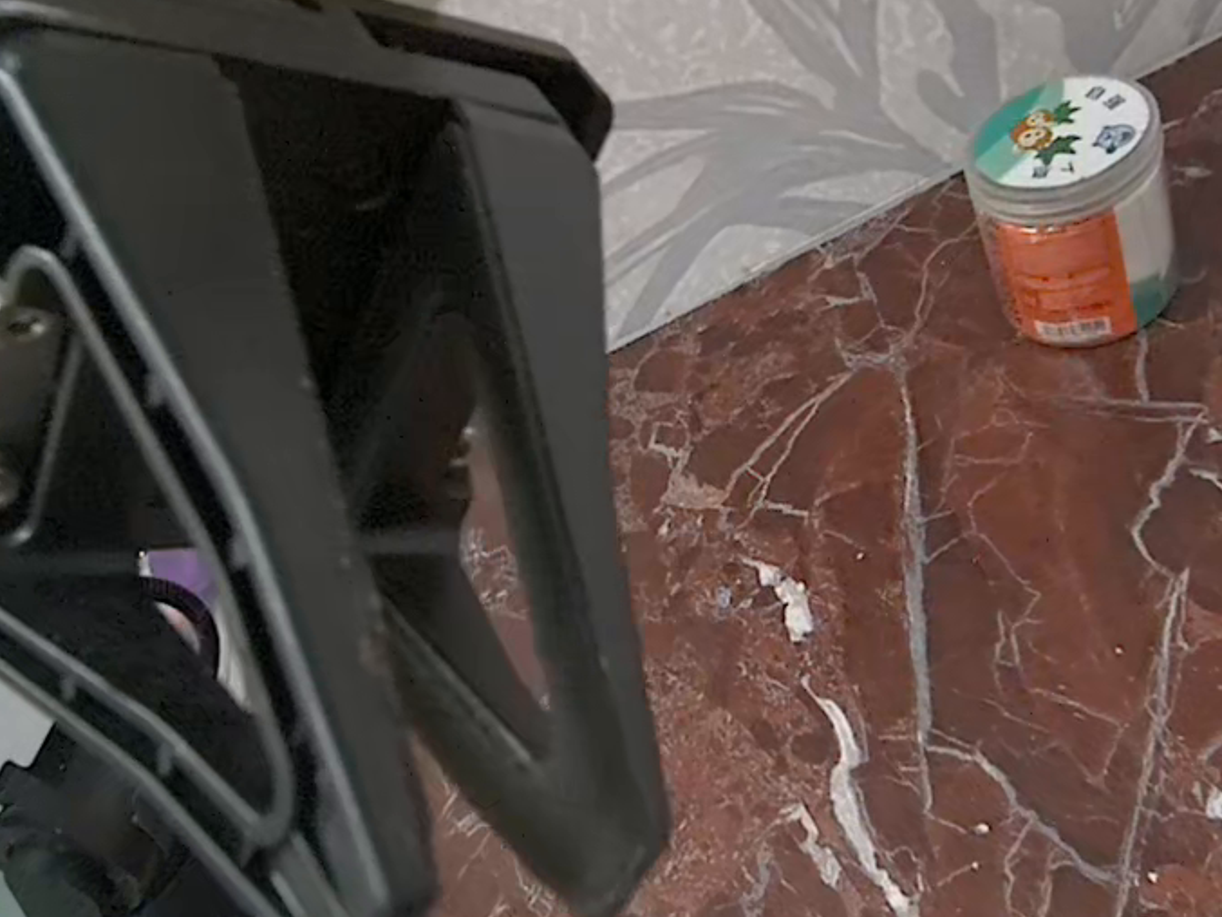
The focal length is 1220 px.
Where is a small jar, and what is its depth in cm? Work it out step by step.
Position in the image: (1065, 178)
Edges: (982, 222), (1166, 200)
Size in the image = √((1166 − 982)² + (222 − 200)²) = 185 px
Real size ≈ 7.8 cm
Distance from the camera = focal length × real size ÷ size in the image = 1220 × 7.8 ÷ 185 = 51.4 cm
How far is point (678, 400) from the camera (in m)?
0.667
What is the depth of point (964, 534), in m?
0.531
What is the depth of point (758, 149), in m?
0.756
